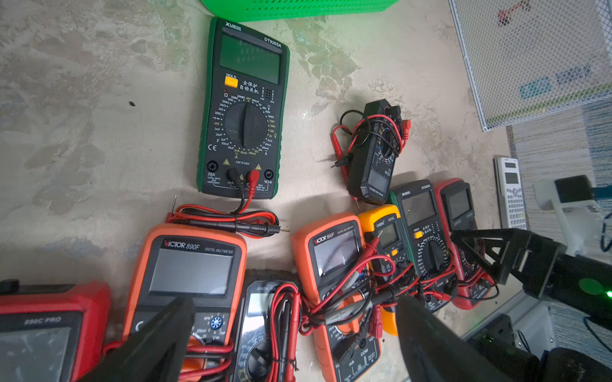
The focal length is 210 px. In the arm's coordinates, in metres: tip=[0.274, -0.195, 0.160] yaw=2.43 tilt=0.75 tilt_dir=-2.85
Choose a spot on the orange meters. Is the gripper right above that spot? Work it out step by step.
Orange meters: at (188, 265)
Where the gripper would land: (246, 264)
Error right in the picture ≈ -0.044 m
Error up in the picture ≈ 0.004 m
Picture right, in the arm's axes = (cos(yaw), sin(yaw)) = (cos(2.43), sin(2.43)) = (-0.757, 0.653)
Picture up, in the arm's axes = (-sin(yaw), cos(yaw)) = (-0.653, -0.757)
Move = error right × picture right + error up × picture up = -0.044 × (-0.757, 0.653) + 0.004 × (-0.653, -0.757) = (0.031, -0.032) m
New position = tip + move = (0.274, -0.195) + (0.031, -0.032) = (0.305, -0.227) m
Distance to move = √(0.031² + (-0.032)²) = 0.045 m
Lined up (within 0.02 m)? 0.045 ≥ 0.02, so no
